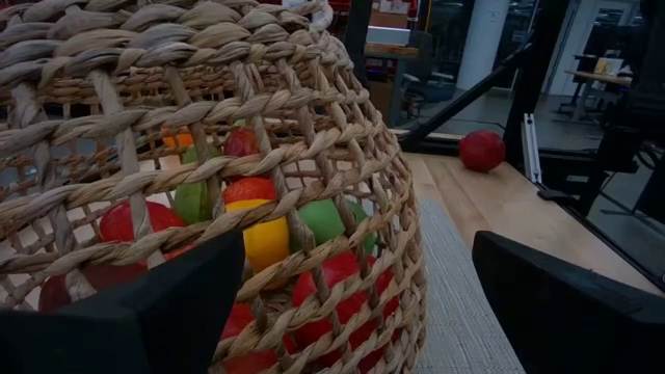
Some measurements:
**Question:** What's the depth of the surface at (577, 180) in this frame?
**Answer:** 75.9 cm.

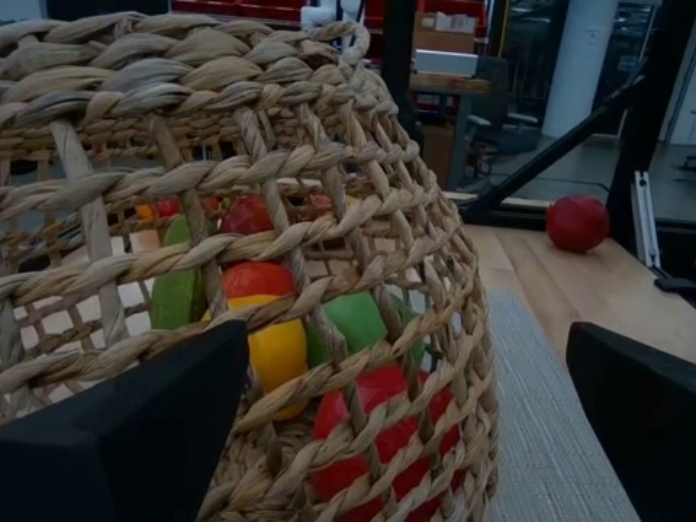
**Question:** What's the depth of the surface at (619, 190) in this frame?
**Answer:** 67.6 cm.

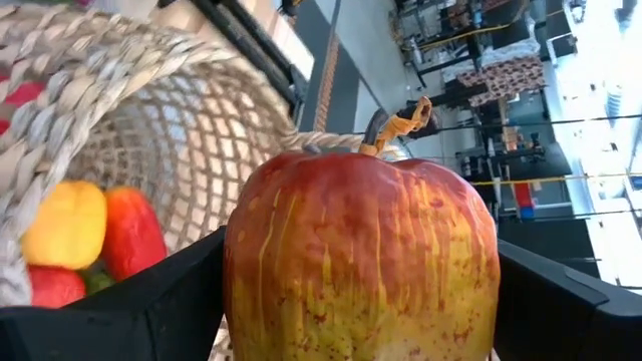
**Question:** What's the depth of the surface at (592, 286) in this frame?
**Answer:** 6.6 cm.

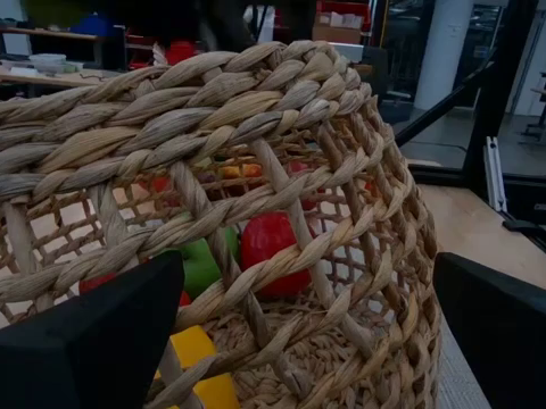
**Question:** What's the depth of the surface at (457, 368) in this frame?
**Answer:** 30.1 cm.

